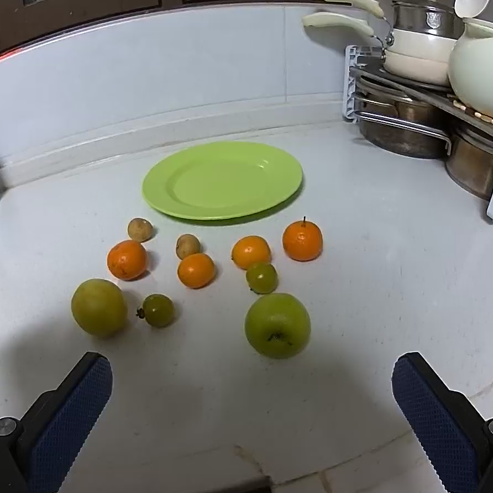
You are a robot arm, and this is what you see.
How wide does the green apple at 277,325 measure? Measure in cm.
5.0 centimetres

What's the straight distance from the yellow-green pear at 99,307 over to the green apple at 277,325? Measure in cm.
14.6 centimetres

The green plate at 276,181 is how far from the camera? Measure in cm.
45.8 centimetres

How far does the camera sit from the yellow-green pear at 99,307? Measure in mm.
259 millimetres

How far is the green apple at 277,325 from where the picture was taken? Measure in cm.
24.0 centimetres

